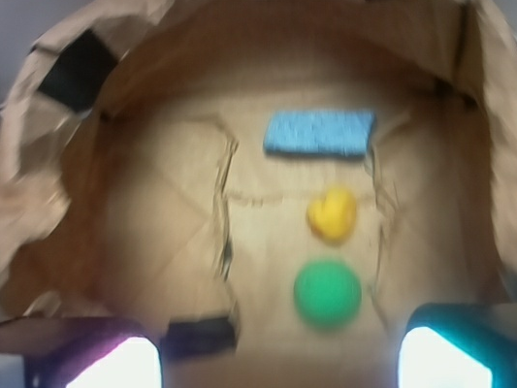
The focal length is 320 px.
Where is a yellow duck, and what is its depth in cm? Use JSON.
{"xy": [331, 213], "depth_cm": 20.2}
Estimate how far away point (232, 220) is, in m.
0.22
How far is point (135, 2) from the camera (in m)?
0.15
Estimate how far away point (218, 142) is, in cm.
22.7
